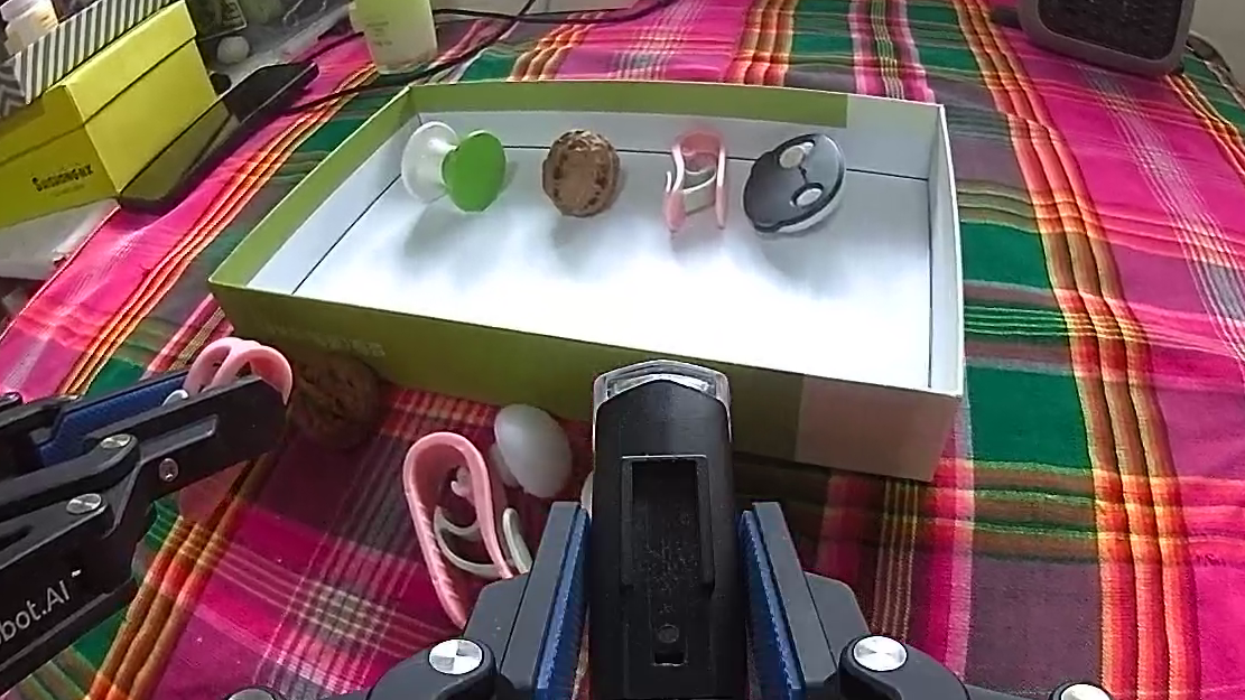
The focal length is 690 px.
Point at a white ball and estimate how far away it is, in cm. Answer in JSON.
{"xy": [535, 457], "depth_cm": 16.7}
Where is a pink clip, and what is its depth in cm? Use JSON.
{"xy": [696, 174], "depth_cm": 25.4}
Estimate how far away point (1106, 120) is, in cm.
29.8
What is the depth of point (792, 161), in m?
0.23
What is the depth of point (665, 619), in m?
0.10
